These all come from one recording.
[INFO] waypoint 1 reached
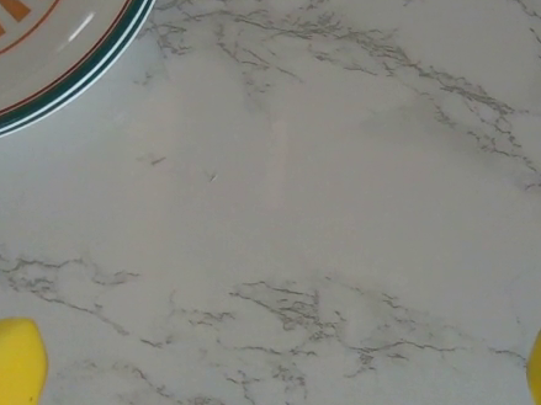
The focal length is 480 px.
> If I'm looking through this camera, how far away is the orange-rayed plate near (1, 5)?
Roughly 20.0 cm.
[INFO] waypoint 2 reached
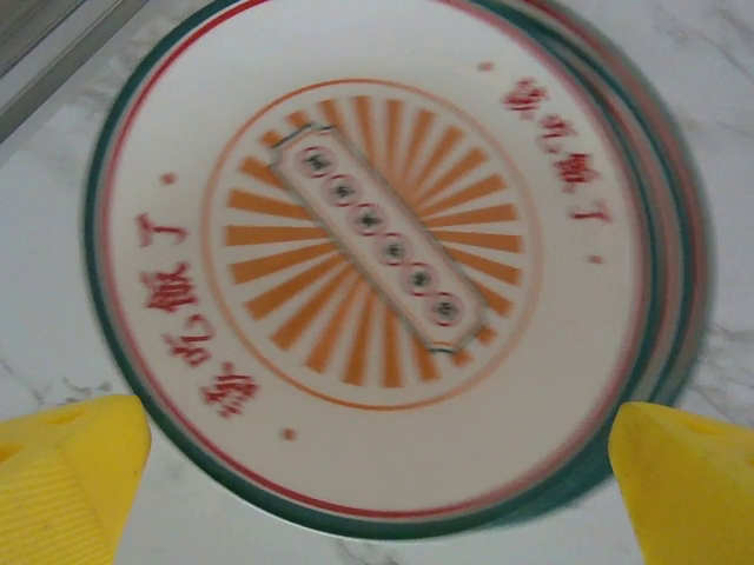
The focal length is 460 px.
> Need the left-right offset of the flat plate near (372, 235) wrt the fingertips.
That's 0.3 cm left.
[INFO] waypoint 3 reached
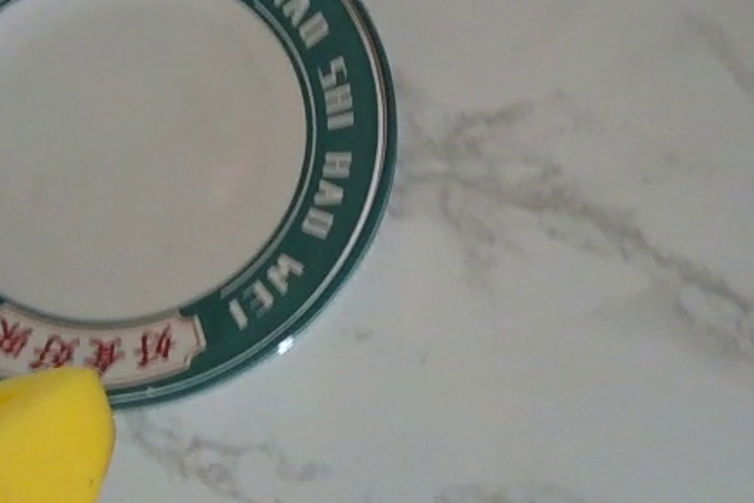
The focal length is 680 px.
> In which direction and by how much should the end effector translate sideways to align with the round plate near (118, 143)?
My estimate is 12.3 cm left.
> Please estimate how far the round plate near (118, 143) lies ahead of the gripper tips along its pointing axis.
I'd say 15.5 cm.
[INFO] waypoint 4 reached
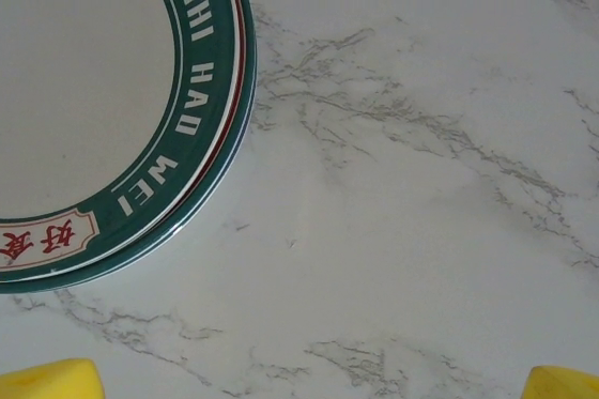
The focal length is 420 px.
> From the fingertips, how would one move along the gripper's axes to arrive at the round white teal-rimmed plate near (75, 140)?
To get to the round white teal-rimmed plate near (75, 140): 10.1 cm left, 2.9 cm up and 10.5 cm forward.
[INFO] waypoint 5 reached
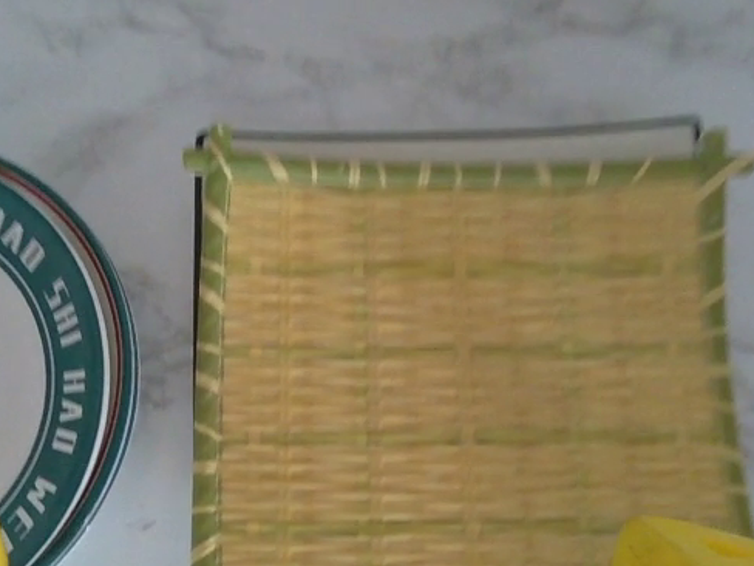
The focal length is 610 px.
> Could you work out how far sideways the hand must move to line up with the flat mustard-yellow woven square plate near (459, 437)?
5.9 cm right, more or less.
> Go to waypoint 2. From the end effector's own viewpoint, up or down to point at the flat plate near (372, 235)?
Up, in the camera frame.
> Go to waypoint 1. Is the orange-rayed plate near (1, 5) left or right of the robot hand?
My answer: left.
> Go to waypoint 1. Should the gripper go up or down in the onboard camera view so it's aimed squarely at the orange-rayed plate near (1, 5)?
Head up to aim at the orange-rayed plate near (1, 5).
